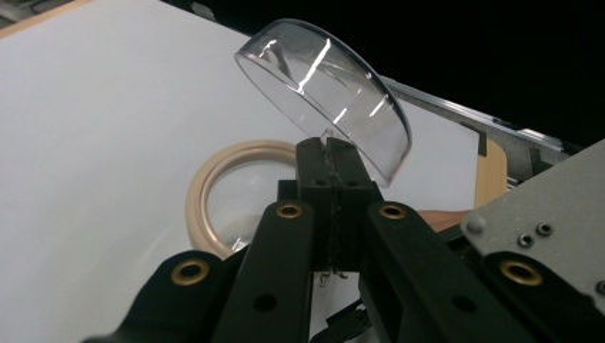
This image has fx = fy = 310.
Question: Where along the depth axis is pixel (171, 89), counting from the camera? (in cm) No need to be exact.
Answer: Around 32 centimeters.

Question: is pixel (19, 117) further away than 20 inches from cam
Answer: No

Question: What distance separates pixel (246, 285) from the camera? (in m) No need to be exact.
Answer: Estimated at 0.06 meters.

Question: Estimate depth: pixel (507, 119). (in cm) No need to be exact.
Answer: That's 121 centimeters.

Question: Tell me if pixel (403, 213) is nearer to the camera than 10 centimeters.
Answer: Yes

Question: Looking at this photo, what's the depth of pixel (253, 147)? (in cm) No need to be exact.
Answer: 17 centimeters from the camera.

